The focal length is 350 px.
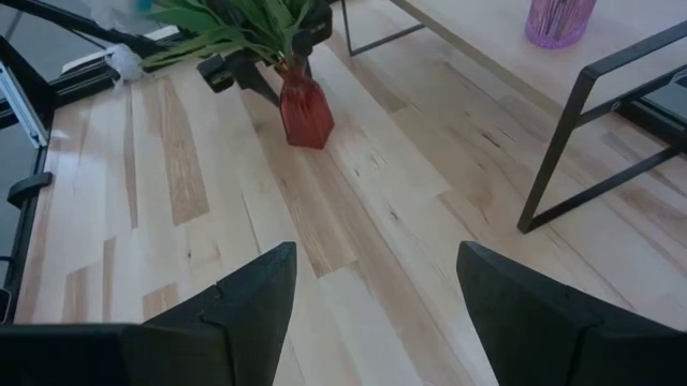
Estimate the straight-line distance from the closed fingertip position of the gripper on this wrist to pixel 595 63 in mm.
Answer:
193

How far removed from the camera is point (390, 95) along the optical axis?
504mm

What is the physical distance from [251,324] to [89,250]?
459 millimetres

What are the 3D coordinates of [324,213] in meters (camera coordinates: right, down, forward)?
(-0.023, 0.021, 0.396)

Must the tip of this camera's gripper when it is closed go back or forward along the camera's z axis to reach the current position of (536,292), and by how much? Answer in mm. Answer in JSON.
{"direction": "back", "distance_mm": 38}

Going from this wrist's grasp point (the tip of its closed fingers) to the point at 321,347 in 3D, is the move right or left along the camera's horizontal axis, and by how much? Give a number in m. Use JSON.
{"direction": "left", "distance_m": 0.031}

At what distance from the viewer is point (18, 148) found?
0.585 meters

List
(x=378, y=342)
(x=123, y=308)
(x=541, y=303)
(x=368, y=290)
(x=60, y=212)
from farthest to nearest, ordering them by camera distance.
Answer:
1. (x=60, y=212)
2. (x=123, y=308)
3. (x=368, y=290)
4. (x=378, y=342)
5. (x=541, y=303)

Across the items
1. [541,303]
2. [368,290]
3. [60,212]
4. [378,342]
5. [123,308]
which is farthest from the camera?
[60,212]

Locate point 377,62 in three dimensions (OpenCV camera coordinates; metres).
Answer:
(0.052, -0.213, 0.560)

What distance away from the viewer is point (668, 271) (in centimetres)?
29.7

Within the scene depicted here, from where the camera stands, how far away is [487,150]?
412 mm

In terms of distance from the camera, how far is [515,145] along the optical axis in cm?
40.9

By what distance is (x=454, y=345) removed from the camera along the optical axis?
29.0cm

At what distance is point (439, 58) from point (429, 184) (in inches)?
9.87

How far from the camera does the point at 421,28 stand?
60.0cm

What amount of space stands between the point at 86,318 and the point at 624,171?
0.588m

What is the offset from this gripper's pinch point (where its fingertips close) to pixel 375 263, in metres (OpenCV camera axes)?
(0.020, 0.049, 0.239)

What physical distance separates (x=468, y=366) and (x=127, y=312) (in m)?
0.337

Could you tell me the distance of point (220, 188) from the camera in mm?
447

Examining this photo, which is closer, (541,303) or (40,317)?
(541,303)

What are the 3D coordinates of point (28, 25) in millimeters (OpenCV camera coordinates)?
(-564, -304, 617)

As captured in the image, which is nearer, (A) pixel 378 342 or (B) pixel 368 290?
(A) pixel 378 342

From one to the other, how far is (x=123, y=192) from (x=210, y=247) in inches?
7.15

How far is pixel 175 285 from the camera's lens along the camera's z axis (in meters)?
0.370

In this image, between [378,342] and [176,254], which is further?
[176,254]

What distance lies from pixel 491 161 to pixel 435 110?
0.111 meters
